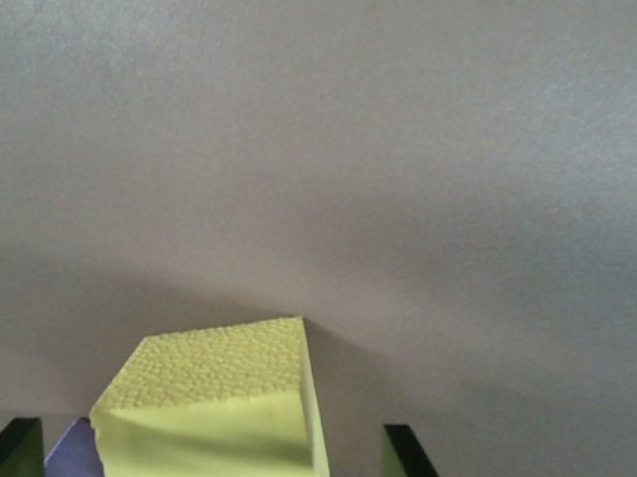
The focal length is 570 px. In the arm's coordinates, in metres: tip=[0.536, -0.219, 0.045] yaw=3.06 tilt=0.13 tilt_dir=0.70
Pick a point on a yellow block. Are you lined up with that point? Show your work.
Yellow block: at (213, 468)
Going straight down, the gripper lands at: (212, 453)
Offset right in the image ≈ 0.002 m
Offset up in the image ≈ 0.002 m
Image right, in the arm's axes = (cos(yaw), sin(yaw)) = (cos(3.06), sin(3.06)) = (-0.997, 0.082)
Image up, in the arm's axes = (-sin(yaw), cos(yaw)) = (-0.082, -0.997)
Move = offset right × image right + offset up × image up = 0.002 × (-0.997, 0.082) + 0.002 × (-0.082, -0.997) = (-0.002, -0.002) m
Goal = tip + move = (0.536, -0.219) + (-0.002, -0.002) = (0.534, -0.221) m
Distance to move = √((-0.002)² + (-0.002)²) = 0.003 m
Lined up (within 0.02 m)? 0.003 < 0.02, so yes
